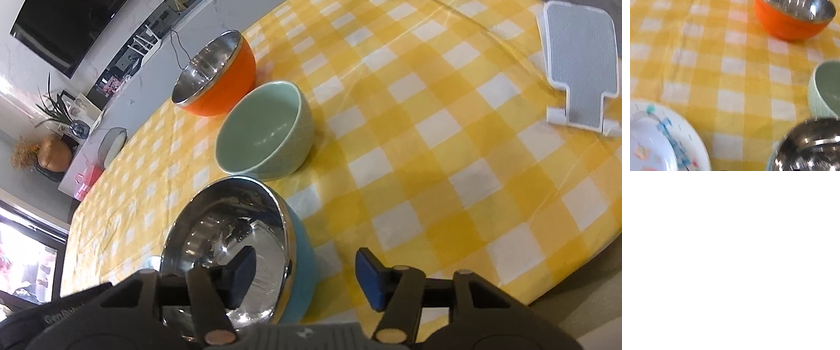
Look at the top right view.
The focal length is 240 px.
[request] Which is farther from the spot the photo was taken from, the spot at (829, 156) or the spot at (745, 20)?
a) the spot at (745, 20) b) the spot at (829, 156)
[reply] a)
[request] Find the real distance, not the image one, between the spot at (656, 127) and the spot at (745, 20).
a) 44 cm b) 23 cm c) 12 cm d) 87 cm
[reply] b)
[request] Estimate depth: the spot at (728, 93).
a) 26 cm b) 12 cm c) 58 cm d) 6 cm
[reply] a)
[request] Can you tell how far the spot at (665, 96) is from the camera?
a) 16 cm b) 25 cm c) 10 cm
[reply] b)
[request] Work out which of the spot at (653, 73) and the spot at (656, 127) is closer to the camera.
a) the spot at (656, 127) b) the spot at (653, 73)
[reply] a)
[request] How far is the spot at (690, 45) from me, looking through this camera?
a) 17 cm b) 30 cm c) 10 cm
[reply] b)
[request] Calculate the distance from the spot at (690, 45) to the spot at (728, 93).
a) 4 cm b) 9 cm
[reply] b)
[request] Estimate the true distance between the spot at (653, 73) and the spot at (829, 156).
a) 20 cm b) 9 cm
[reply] a)
